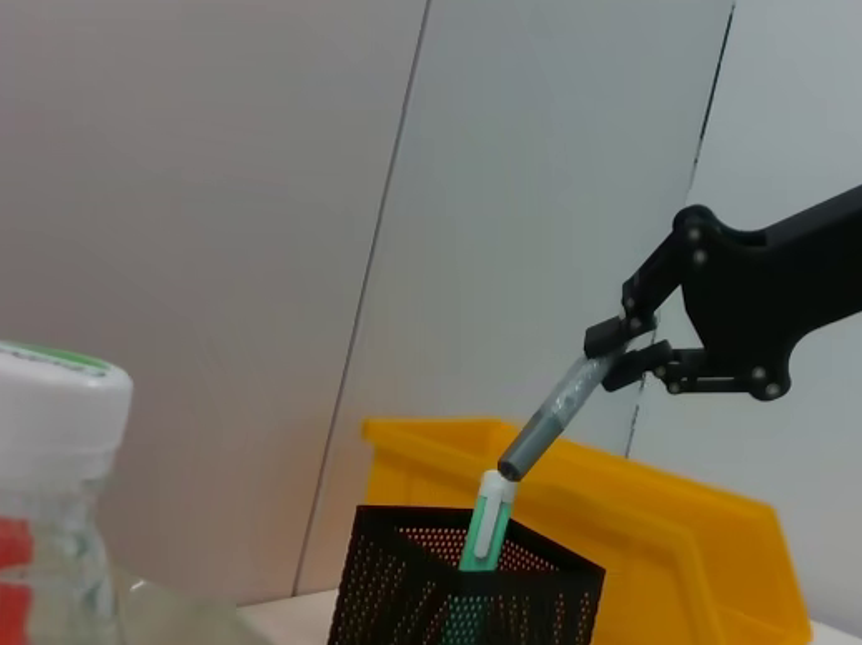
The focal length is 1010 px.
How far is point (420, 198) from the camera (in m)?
0.617
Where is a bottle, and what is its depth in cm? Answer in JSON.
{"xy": [47, 411], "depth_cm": 16.2}
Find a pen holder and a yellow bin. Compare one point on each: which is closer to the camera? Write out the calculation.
Pen holder: at (421, 627), depth: about 35.5 cm
Yellow bin: at (703, 615), depth: about 43.4 cm
Depths: 35.5 < 43.4
Closer to the camera: pen holder
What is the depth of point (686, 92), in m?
0.884
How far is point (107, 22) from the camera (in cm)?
43.0
